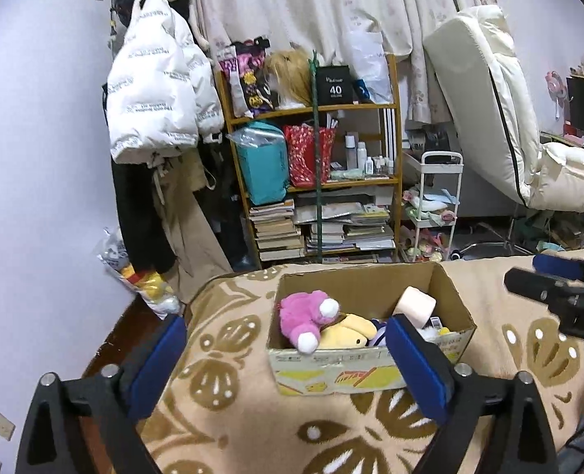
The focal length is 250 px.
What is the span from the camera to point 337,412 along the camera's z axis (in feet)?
0.887

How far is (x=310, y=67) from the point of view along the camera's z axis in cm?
82.9

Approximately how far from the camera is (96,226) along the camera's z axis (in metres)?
0.848

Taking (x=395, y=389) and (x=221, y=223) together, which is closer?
(x=395, y=389)

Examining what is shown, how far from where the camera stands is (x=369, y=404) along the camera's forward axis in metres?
0.272

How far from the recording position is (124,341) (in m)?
0.938

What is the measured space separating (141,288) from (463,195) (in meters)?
1.810

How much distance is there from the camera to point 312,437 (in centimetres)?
24.4

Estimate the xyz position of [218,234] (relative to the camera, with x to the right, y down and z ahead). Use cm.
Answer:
(-34.3, -1.4, 116.5)

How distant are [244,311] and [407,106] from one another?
122.3cm

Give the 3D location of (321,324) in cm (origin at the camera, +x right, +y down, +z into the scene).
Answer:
(3.1, 9.1, 25.2)

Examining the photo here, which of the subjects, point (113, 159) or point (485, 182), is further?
point (485, 182)

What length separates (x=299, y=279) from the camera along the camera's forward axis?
1.229 feet

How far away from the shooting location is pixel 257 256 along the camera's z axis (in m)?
1.199

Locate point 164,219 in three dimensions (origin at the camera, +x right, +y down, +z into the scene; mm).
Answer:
(-506, -73, 926)

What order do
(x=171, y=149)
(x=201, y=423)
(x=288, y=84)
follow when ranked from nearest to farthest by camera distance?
(x=201, y=423), (x=171, y=149), (x=288, y=84)

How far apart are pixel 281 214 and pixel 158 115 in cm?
65.1

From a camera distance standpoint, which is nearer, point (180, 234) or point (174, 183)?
point (174, 183)

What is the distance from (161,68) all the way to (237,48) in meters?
0.313

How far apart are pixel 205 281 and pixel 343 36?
4.150ft

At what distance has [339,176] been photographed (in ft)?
3.498

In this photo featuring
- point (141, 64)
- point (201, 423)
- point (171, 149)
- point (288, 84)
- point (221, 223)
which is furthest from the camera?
point (221, 223)

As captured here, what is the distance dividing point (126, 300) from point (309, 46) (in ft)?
4.858
